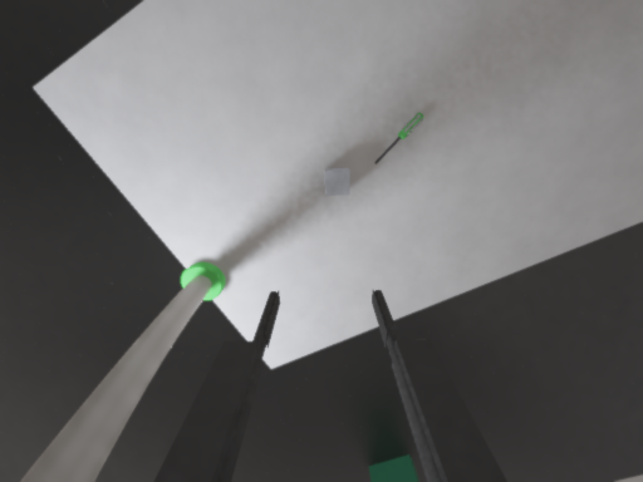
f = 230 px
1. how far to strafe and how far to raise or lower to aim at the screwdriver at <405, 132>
Jog 140 mm to the right and 111 mm up.
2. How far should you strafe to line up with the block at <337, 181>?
I'd say 23 mm to the right.
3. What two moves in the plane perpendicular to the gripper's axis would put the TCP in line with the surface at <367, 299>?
I'd say 105 mm to the right and 252 mm down.
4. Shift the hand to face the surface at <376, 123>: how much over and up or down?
You'd go 92 mm to the right and 126 mm up.
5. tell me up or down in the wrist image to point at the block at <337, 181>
It's up.
